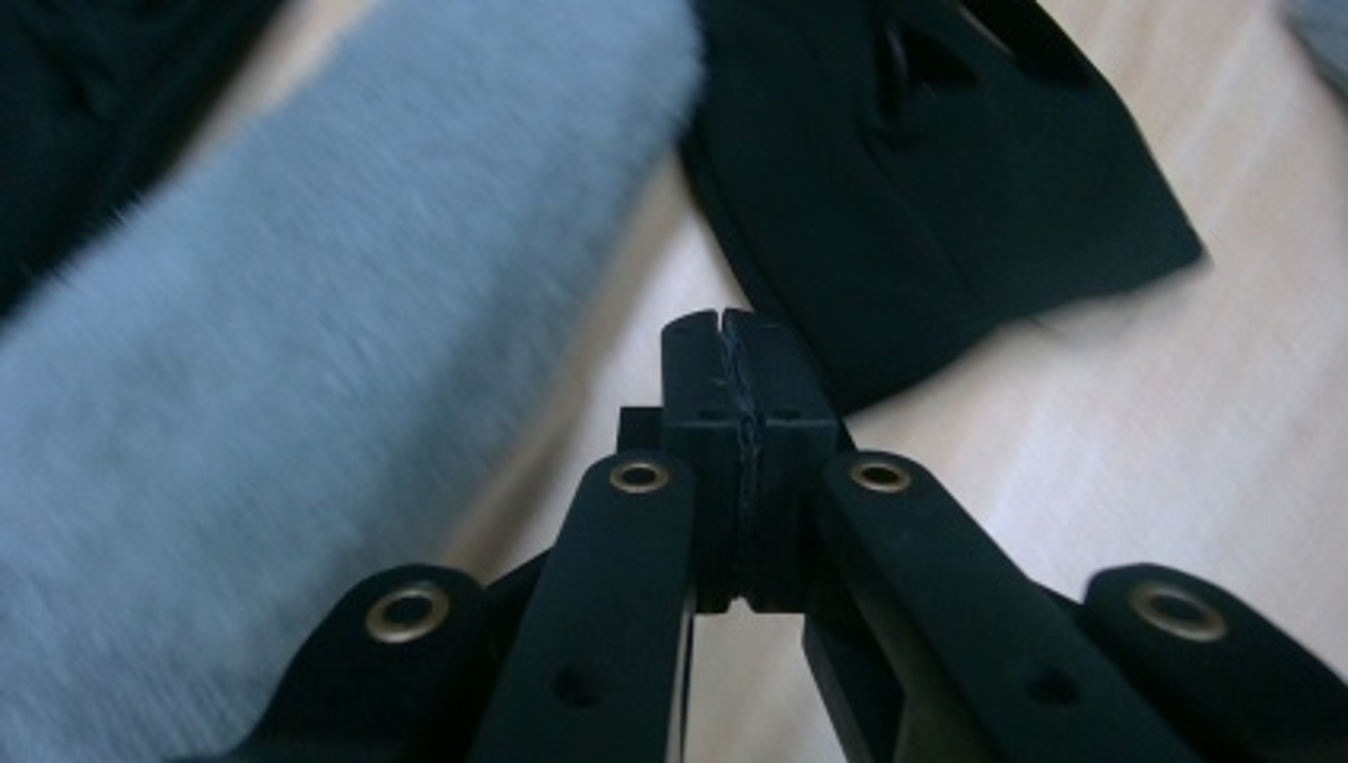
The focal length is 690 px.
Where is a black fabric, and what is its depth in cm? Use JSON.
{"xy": [933, 195], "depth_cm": 14.8}
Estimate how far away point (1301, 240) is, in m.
0.160
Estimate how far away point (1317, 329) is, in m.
0.152
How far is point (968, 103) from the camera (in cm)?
15.2
